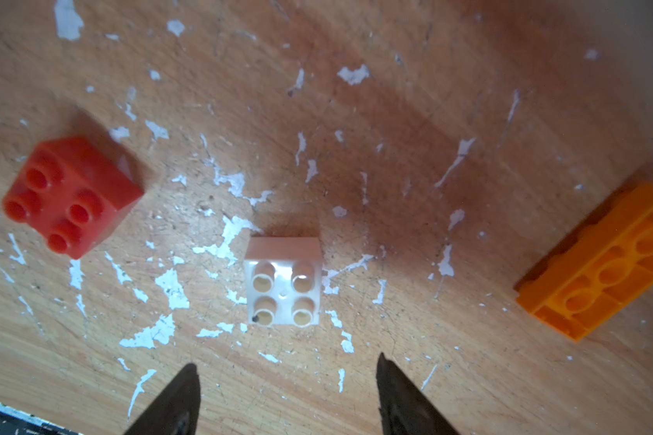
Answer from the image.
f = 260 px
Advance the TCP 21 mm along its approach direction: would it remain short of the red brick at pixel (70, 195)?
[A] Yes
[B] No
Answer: [A] Yes
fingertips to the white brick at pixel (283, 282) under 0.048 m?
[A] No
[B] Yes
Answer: [B] Yes
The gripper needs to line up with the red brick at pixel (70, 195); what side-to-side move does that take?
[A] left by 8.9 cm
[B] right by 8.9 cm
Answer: [A] left by 8.9 cm
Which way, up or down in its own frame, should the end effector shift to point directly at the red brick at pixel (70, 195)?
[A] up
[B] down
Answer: [A] up
